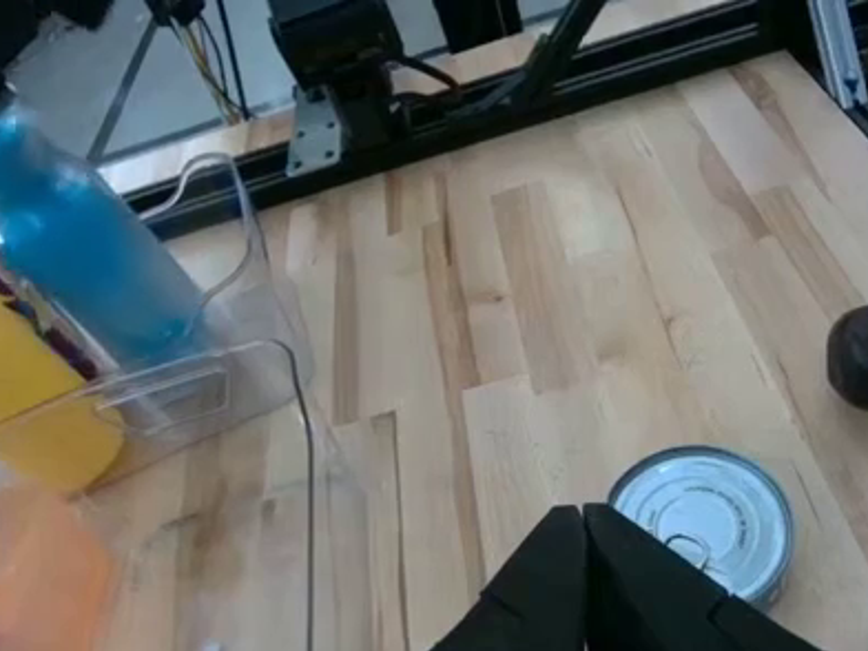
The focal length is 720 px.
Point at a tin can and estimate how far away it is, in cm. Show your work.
Location: (696, 494)
Edge pixels: (647, 459), (789, 561)
Apparent size = sqrt((789 - 647)^2 + (561 - 459)^2) = 175 px
Physical size ≈ 8.0 cm
Distance = focal length * physical size / apparent size = 720 * 8.0 / 175 = 32.9 cm
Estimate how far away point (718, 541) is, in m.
0.320
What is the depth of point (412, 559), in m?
0.385
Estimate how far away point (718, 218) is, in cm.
49.3
